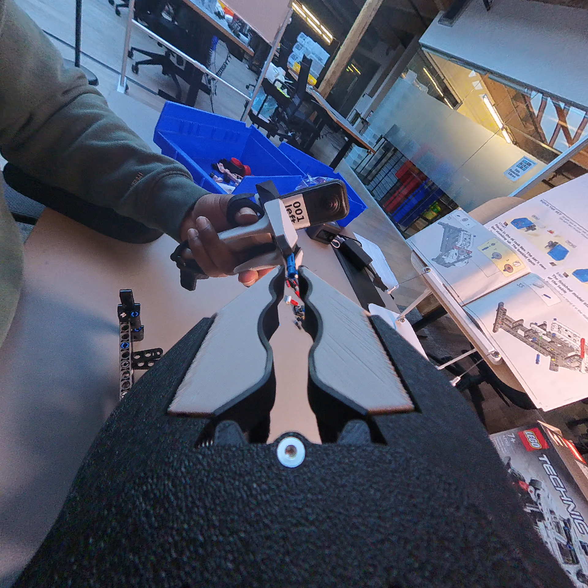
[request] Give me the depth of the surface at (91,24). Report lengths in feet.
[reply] 8.1
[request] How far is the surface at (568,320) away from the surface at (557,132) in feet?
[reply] 15.8
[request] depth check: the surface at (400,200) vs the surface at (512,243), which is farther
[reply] surface at (400,200)
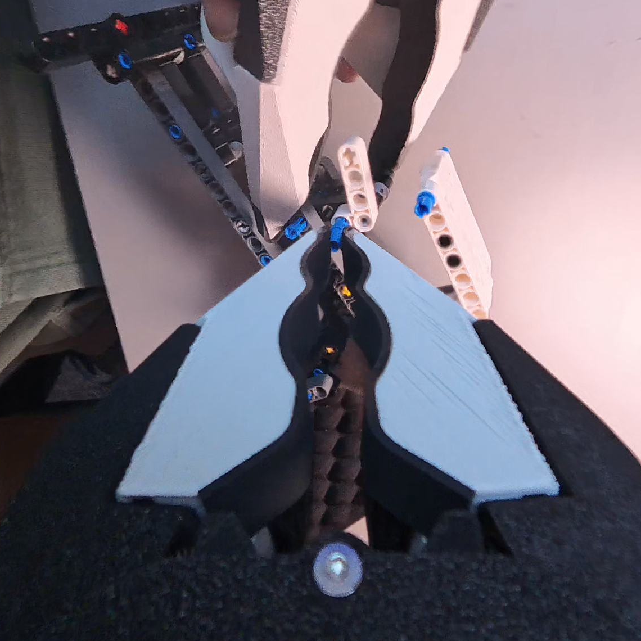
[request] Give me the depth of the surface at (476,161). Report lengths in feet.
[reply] 0.7
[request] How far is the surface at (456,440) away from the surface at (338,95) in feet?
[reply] 0.6
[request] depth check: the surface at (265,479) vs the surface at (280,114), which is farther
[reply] surface at (280,114)
